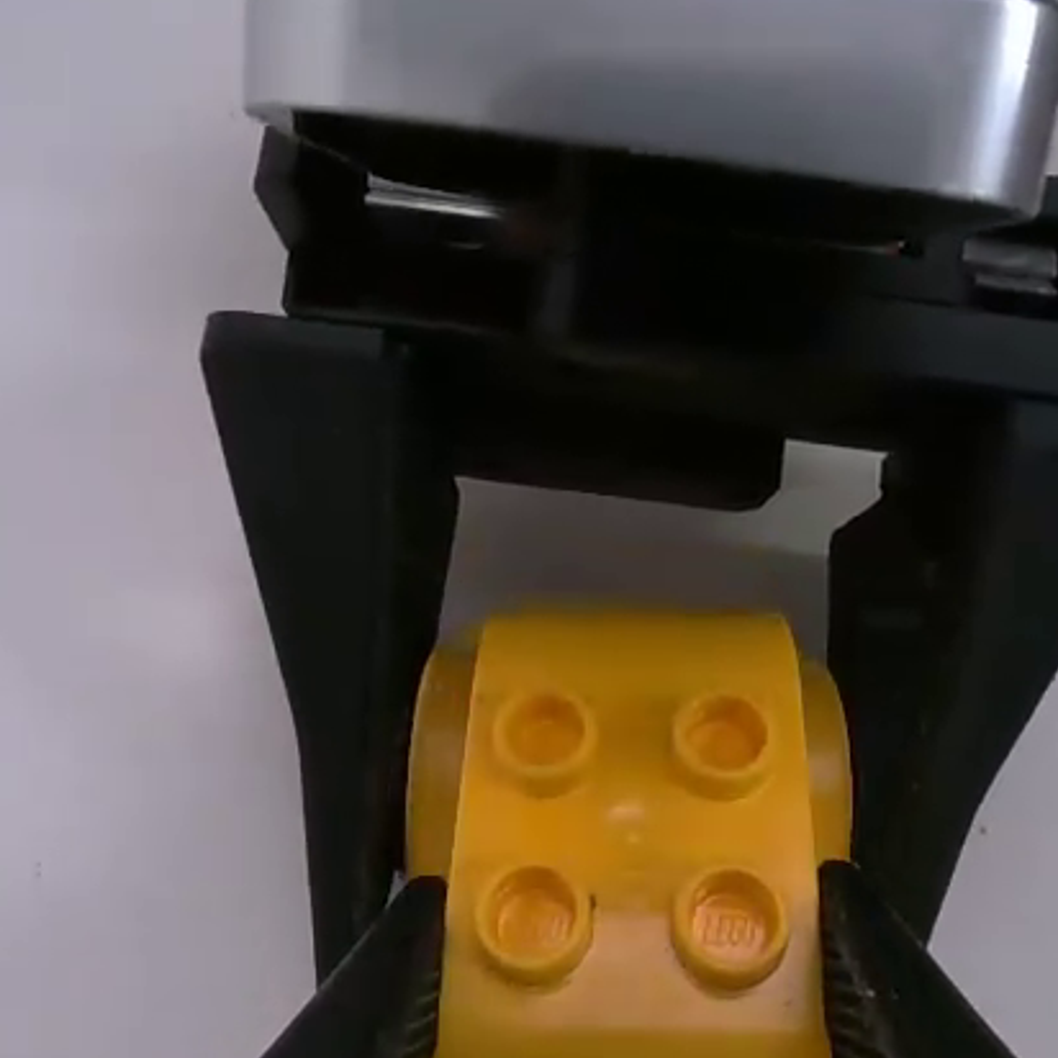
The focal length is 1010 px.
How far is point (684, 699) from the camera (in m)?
0.097
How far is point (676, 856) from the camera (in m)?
0.087
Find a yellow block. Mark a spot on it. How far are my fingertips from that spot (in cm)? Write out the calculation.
Where the fingertips would meet: pixel (630, 930), depth ≈ 9.5 cm
Yellow block: pixel (630, 807), depth ≈ 9.0 cm
Forward = object depth - fingertip depth = 9.0 - 9.5 = -0.5 cm
Right of the fingertips ≈ 0.0 cm
Down from the fingertips ≈ -1.3 cm
Distance = sqrt(forward^2 + right^2 + down^2) = sqrt((-0.5)^2 + 0.0^2 + (-1.3)^2) = 1.4 cm
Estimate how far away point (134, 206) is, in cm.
22.0
